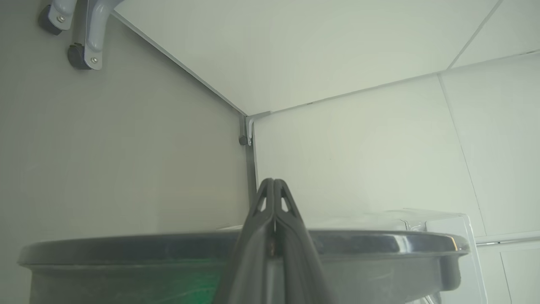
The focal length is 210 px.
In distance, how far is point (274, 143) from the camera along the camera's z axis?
115.1 centimetres

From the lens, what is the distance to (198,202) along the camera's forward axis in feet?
2.438

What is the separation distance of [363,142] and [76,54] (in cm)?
108.4

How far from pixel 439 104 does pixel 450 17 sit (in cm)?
40.7

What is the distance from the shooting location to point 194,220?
0.709 meters

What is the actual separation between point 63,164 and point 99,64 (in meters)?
0.253

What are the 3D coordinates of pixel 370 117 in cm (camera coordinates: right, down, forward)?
(50.2, -22.6, 102.4)

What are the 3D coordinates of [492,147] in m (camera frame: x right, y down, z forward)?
(0.973, -0.069, 0.856)

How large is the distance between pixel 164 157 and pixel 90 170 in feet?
0.704

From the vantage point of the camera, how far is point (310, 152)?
108.4 cm

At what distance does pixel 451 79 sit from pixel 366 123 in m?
0.441

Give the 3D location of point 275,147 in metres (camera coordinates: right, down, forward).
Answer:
(0.029, -0.081, 1.143)

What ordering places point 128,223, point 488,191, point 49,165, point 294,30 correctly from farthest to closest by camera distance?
point 488,191, point 294,30, point 128,223, point 49,165

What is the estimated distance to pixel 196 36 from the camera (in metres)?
0.632

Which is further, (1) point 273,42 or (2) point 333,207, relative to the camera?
(2) point 333,207

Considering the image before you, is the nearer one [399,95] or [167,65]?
[167,65]

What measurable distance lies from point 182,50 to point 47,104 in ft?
1.349

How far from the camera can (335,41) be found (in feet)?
2.339

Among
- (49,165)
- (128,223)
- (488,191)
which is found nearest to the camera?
(49,165)

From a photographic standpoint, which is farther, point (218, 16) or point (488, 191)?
point (488, 191)

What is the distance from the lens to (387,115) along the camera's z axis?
1003mm

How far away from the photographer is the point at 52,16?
1.279 ft

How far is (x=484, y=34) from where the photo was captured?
0.737m
